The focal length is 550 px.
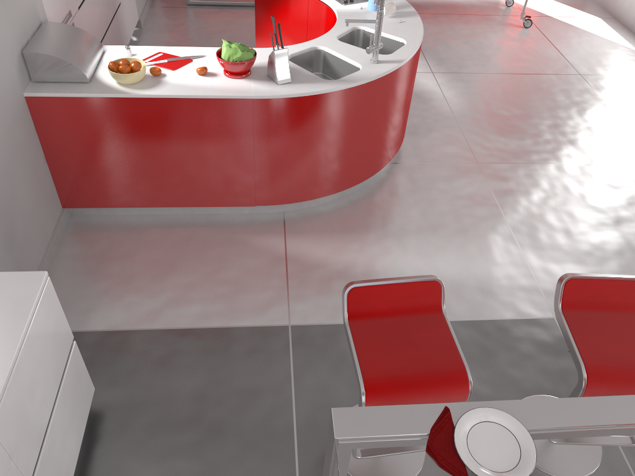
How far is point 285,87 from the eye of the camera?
3096mm

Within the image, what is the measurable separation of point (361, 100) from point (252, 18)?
3317 mm

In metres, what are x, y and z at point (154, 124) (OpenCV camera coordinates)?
(-0.91, -0.64, 3.08)

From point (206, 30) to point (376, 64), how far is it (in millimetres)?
3022

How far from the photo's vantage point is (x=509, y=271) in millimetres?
3367

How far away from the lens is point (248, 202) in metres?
3.52

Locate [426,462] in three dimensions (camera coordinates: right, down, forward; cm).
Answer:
(28, 58, 142)

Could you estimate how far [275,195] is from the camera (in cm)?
351

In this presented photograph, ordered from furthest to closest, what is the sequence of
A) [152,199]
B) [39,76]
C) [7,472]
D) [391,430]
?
[152,199] > [39,76] > [7,472] > [391,430]

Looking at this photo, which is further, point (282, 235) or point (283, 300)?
point (282, 235)

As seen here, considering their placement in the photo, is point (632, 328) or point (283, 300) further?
point (283, 300)

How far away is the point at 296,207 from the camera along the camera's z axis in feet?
12.1

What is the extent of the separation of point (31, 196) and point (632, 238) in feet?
12.2

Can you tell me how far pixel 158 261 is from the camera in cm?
327

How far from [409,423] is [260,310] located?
1.64 meters

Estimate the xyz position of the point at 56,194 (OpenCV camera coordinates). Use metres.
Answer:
(-1.59, -0.27, 3.34)

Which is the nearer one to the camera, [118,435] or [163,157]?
[118,435]

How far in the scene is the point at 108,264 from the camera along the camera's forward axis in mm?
3226

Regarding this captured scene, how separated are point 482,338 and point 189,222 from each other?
6.30ft

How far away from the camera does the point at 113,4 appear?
15.3ft

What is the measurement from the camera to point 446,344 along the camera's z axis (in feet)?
6.63

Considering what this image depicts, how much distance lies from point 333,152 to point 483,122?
6.05 feet

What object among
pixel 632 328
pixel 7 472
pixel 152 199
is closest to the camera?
pixel 7 472
